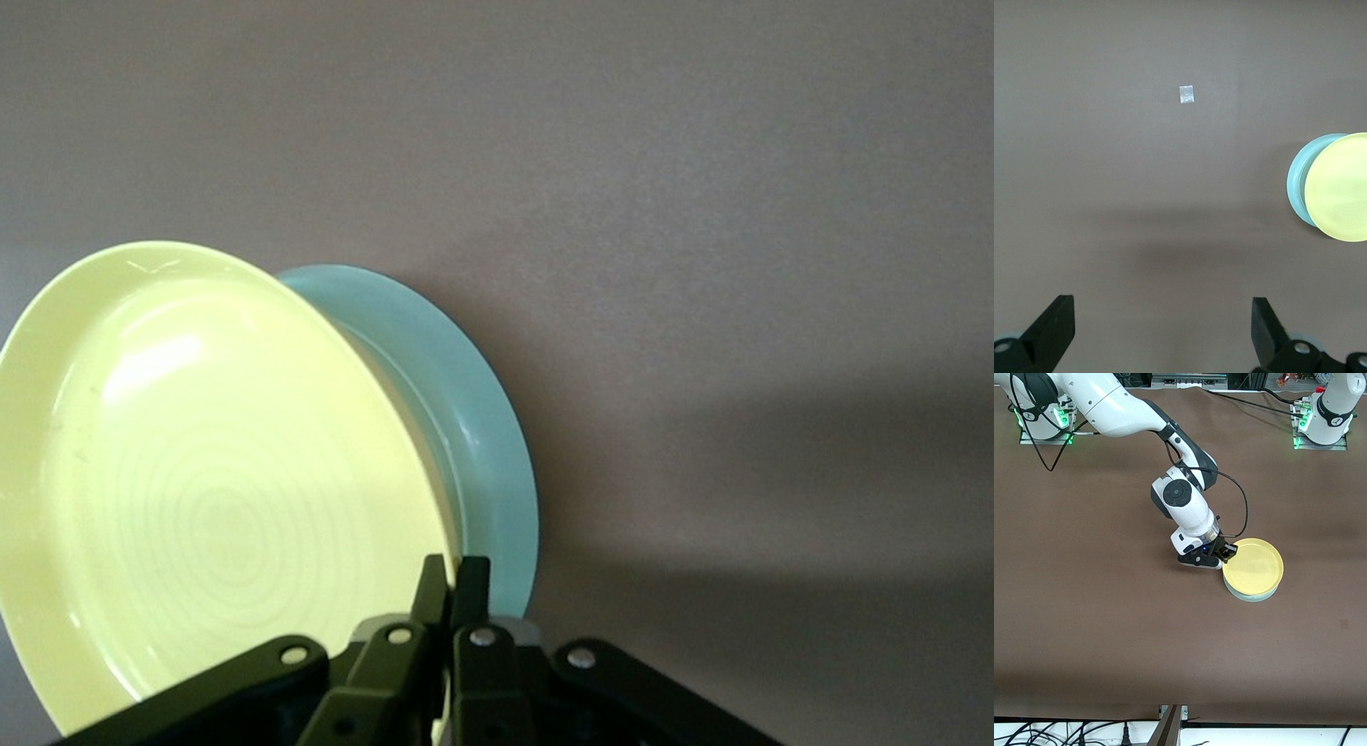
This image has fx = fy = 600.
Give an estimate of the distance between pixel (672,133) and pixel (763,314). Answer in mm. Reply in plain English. From pixel (672,133) to pixel (763,314) it is 60 millimeters.
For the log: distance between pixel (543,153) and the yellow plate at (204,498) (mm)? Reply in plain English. Going straight from pixel (543,153) to the yellow plate at (204,498) covers 165 millimeters.
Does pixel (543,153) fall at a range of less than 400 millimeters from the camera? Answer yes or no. Yes
